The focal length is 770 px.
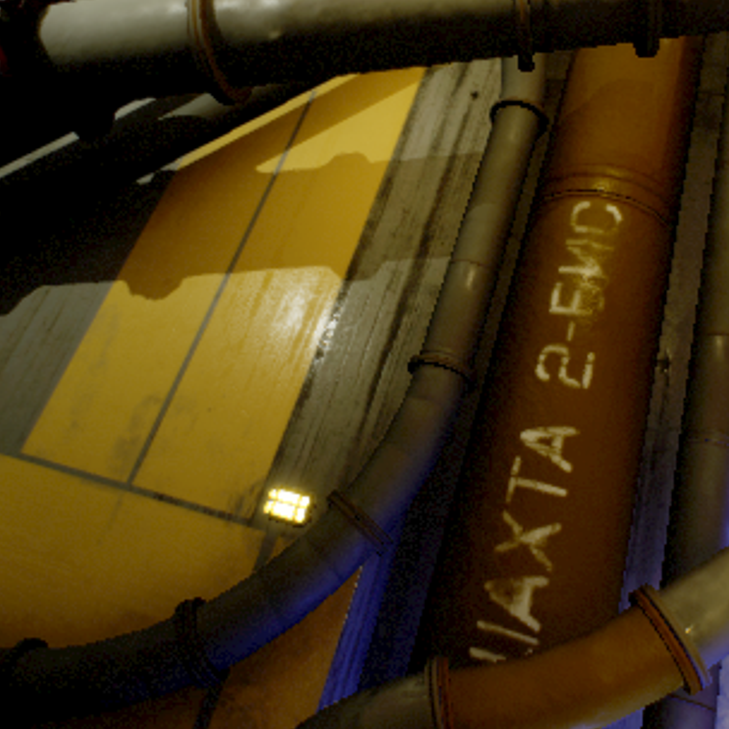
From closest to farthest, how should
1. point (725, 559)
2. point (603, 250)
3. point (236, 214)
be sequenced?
point (725, 559) < point (603, 250) < point (236, 214)

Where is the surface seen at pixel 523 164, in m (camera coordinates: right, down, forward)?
(0.82, -1.04, 3.78)

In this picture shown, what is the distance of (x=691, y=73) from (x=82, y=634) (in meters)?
4.05

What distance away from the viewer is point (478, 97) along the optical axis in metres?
4.28

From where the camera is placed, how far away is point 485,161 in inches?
149

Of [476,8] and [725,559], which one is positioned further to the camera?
[476,8]

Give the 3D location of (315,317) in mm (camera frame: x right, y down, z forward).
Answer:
(-241, -264, 3947)

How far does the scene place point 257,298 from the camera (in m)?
4.08

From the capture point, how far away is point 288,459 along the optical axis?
3.67 m

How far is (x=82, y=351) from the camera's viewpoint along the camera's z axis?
4.22 meters

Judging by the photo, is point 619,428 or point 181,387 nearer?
point 619,428

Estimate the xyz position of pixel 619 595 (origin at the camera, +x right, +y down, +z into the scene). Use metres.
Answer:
(1.03, 0.90, 3.17)

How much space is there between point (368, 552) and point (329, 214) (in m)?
1.86

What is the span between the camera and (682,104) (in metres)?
3.80

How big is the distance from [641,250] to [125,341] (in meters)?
2.67

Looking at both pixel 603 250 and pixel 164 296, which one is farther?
pixel 164 296

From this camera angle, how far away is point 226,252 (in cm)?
426

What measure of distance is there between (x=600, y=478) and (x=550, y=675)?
891mm

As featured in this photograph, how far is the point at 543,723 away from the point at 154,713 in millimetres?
1695

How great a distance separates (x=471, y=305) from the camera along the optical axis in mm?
3473

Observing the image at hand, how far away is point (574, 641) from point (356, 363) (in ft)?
5.55

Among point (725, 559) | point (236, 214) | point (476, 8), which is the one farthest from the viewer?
point (236, 214)

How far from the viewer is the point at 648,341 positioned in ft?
11.1
